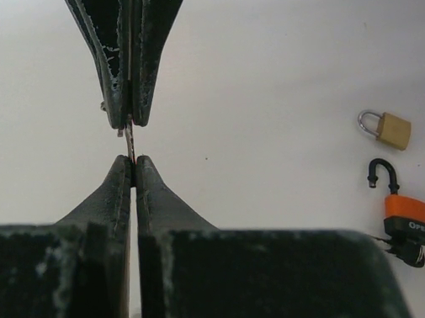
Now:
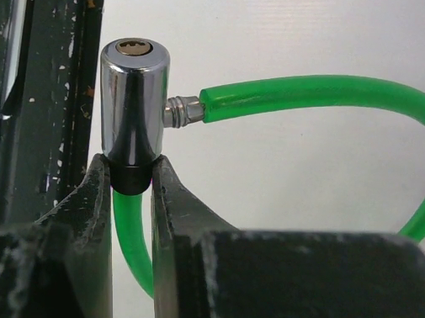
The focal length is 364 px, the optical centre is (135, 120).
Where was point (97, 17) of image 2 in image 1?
out of view
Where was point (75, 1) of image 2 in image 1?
out of view
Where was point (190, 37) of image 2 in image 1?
[31, 147]
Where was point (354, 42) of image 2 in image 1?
[154, 125]
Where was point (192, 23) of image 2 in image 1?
[31, 135]
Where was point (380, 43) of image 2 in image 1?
[172, 121]
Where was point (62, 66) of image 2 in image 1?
out of view
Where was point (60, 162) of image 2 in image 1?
out of view
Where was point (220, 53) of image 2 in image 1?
[57, 155]
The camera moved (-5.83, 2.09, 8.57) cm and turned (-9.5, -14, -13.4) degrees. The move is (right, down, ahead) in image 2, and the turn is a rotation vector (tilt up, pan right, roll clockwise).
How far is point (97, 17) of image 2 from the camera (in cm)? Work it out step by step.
In image 1: out of view, so can't triangulate
Depth by eye ≈ 33.2 cm
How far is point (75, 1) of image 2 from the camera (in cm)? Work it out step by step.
In image 1: out of view, so can't triangulate
Depth by eye ≈ 33.0 cm
